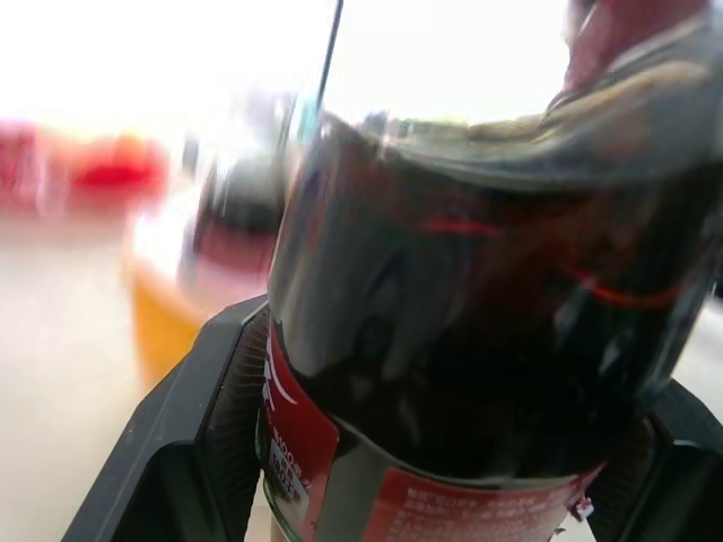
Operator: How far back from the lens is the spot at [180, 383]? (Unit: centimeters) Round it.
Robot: about 6 centimeters
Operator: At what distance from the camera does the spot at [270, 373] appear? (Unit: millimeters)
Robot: about 65 millimeters
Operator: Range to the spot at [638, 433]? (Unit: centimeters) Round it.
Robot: about 6 centimeters
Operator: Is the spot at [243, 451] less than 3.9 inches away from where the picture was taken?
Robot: yep
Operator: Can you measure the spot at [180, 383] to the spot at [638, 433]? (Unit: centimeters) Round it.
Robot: about 7 centimeters
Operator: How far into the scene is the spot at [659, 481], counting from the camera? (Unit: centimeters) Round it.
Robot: about 6 centimeters
